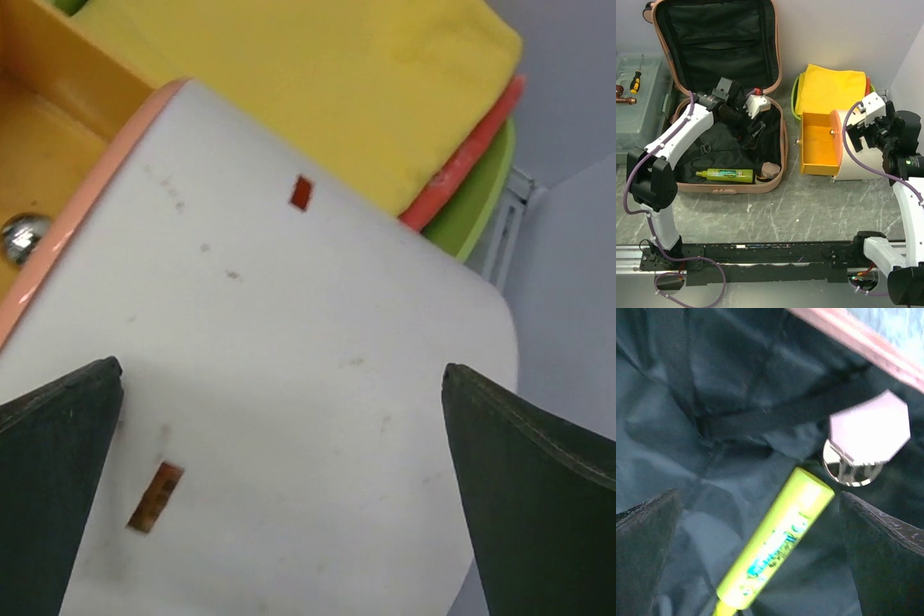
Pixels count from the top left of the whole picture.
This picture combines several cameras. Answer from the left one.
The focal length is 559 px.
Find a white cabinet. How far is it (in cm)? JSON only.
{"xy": [296, 297], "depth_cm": 18.1}
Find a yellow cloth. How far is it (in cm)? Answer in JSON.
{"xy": [321, 64], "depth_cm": 41.8}
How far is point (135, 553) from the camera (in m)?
0.16
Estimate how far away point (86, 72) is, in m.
0.28
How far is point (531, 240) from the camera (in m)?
0.61
